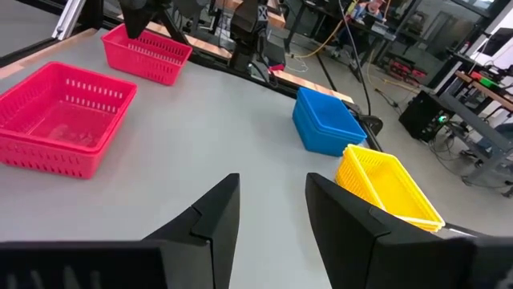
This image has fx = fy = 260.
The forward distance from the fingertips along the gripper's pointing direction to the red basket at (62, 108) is 25.8 centimeters.
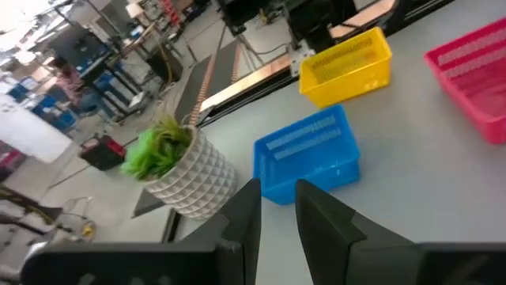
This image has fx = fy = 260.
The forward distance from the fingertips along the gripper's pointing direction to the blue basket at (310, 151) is 29.8 centimeters.
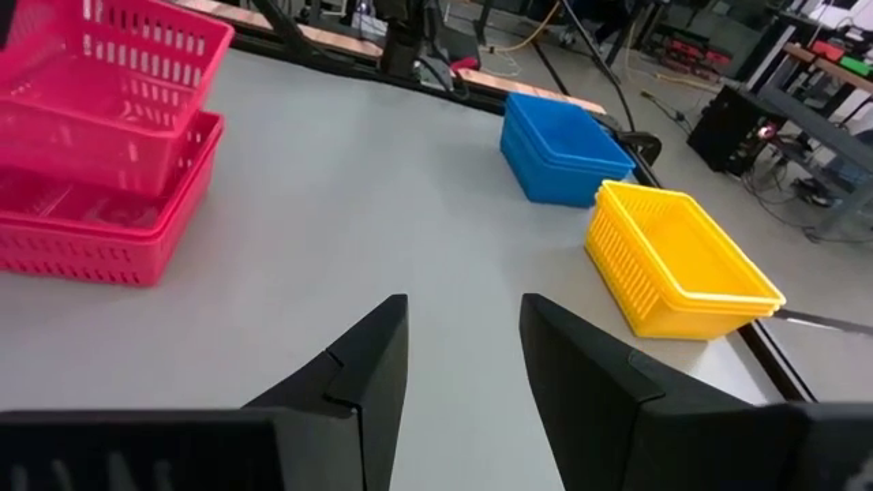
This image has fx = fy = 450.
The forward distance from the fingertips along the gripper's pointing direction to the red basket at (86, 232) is 14.0 centimeters.
